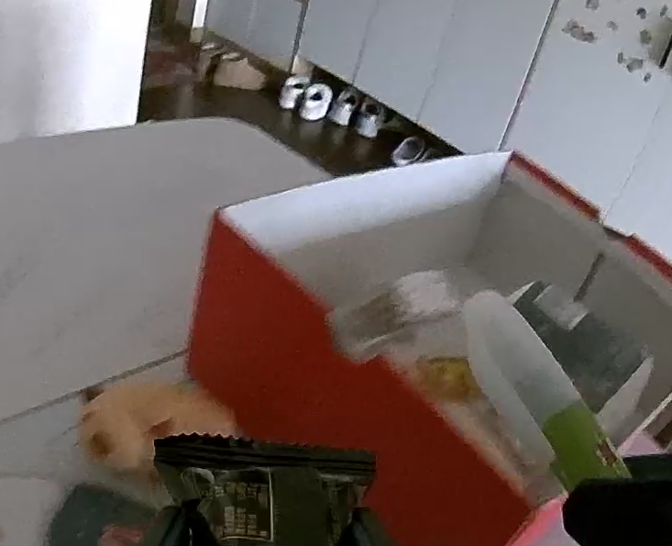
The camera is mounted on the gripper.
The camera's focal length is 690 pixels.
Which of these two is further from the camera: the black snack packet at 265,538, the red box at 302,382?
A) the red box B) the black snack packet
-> A) the red box
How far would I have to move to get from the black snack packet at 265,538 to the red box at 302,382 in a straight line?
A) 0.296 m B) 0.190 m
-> B) 0.190 m
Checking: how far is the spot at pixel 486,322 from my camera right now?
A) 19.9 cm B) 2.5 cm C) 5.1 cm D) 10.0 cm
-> A) 19.9 cm
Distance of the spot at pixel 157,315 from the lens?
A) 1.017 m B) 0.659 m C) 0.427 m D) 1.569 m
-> C) 0.427 m
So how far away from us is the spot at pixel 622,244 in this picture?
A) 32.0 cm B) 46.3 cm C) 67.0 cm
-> B) 46.3 cm
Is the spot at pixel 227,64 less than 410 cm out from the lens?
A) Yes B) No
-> A) Yes
